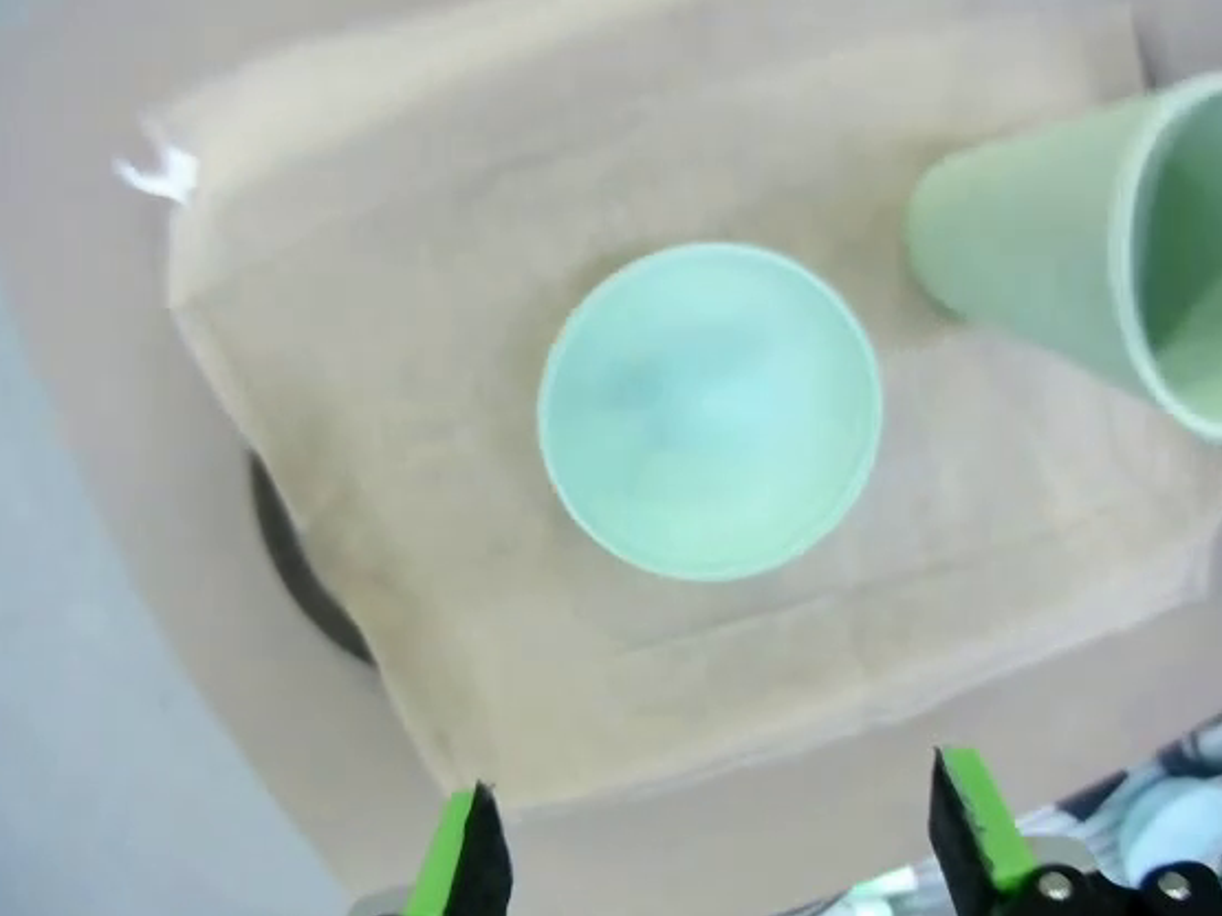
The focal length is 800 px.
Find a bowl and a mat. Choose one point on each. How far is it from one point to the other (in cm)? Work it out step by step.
Bowl: pixel (707, 410), depth ≈ 29.6 cm
Mat: pixel (397, 219), depth ≈ 27.6 cm
Difference across the image ≈ 13.6 cm
Depth difference = 29.6 - 27.6 = 2.0 cm
Distance = √(difference across the image² + depth difference²) = √(13.6² + 2.0²) = 13.7 cm
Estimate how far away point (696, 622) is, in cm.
35.4
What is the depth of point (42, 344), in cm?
26.5
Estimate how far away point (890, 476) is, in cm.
34.6
